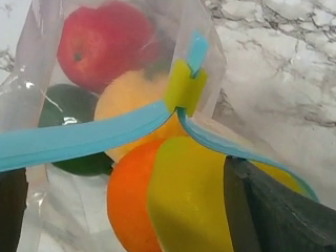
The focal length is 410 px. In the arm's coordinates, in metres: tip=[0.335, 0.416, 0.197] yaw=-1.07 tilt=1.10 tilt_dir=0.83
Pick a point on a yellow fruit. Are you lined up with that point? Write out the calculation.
Yellow fruit: at (197, 228)
Where the gripper would land if lowered vertically: (167, 169)
Gap right in the image ≈ 0.014 m
Gap up in the image ≈ -0.024 m
Image right, in the arm's axes = (cos(yaw), sin(yaw)) = (cos(-1.07), sin(-1.07)) = (0.480, -0.877)
Image up, in the arm's axes = (-sin(yaw), cos(yaw)) = (0.877, 0.480)
Move = gap right × image right + gap up × image up = 0.014 × (0.480, -0.877) + (-0.024) × (0.877, 0.480) = (-0.014, -0.024) m
Goal = tip + move = (0.335, 0.416) + (-0.014, -0.024) = (0.321, 0.392) m
Length of the move = √((-0.014)² + (-0.024)²) = 0.028 m
Lined up (within 0.02 m)? 0.028 ≥ 0.02, so no
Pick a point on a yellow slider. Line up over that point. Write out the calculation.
Yellow slider: at (184, 86)
Where the gripper would land if lowered vertically: (167, 169)
Gap right in the image ≈ 0.026 m
Gap up in the image ≈ 0.027 m
Image right, in the arm's axes = (cos(yaw), sin(yaw)) = (cos(-1.07), sin(-1.07)) = (0.480, -0.877)
Image up, in the arm's axes = (-sin(yaw), cos(yaw)) = (0.877, 0.480)
Move = gap right × image right + gap up × image up = 0.026 × (0.480, -0.877) + 0.027 × (0.877, 0.480) = (0.036, -0.010) m
Goal = tip + move = (0.335, 0.416) + (0.036, -0.010) = (0.371, 0.406) m
Length of the move = √(0.036² + (-0.010)²) = 0.037 m
Already lined up (within 0.02 m)? 0.037 ≥ 0.02, so no
